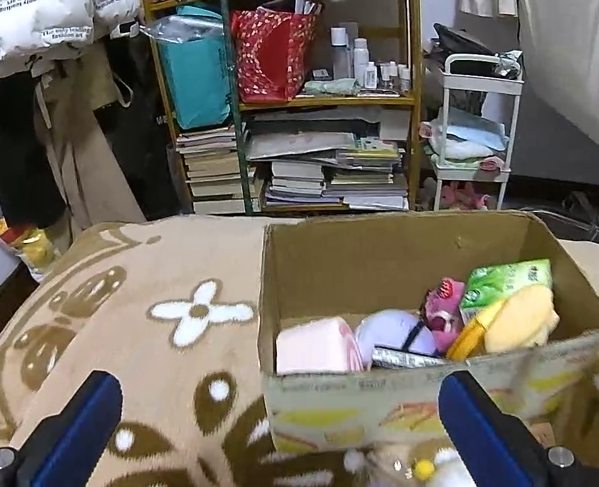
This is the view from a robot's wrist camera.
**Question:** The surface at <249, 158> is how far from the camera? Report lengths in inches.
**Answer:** 42.9 in.

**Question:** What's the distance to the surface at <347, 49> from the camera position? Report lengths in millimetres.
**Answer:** 976 mm.

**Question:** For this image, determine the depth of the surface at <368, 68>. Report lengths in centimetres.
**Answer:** 99.8 cm.

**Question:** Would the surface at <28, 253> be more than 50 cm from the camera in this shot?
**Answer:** Yes.

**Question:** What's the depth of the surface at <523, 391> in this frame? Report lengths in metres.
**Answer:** 0.227 m.

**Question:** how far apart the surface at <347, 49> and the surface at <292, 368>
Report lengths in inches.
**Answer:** 37.6 in.

